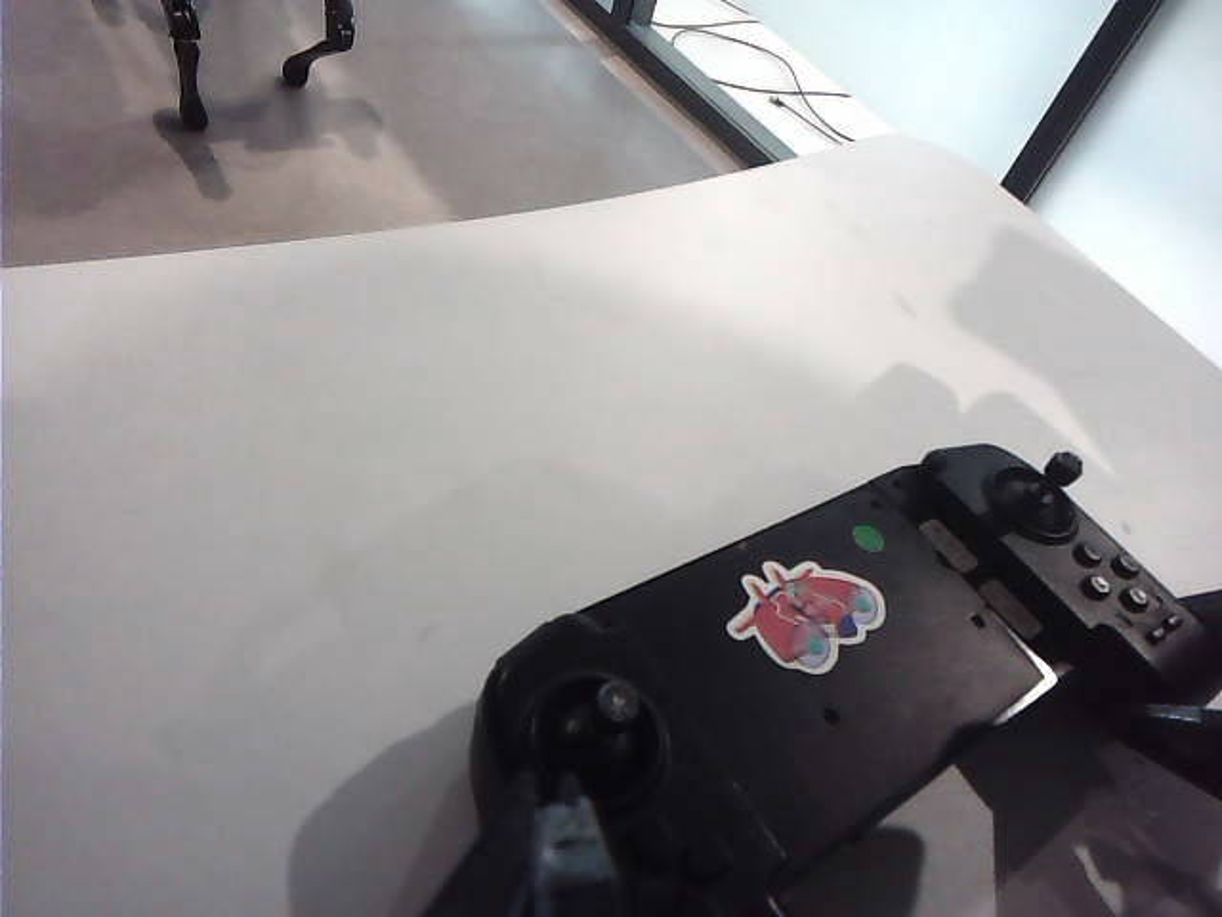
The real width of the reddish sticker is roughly three centimetres.
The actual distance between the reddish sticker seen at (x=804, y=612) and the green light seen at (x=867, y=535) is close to four centimetres.
